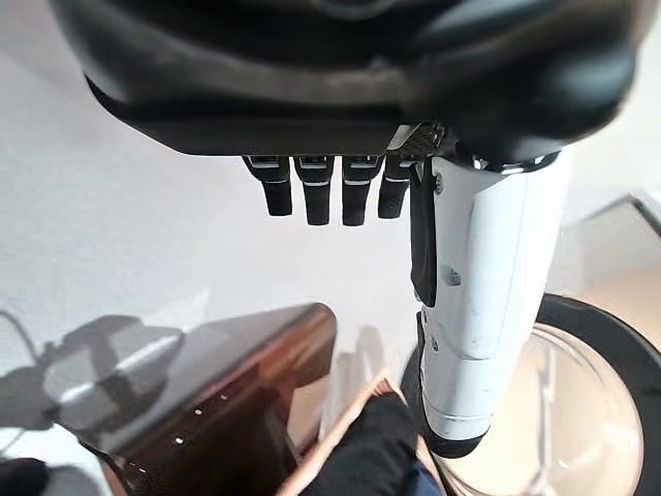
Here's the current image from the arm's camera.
the point at (x=19, y=395) distance from lens (centimeters)	45
measured distance the point at (x=105, y=264) to the point at (x=376, y=231) (centimeters)	68
depth at the point at (x=172, y=207) (centimeters)	63
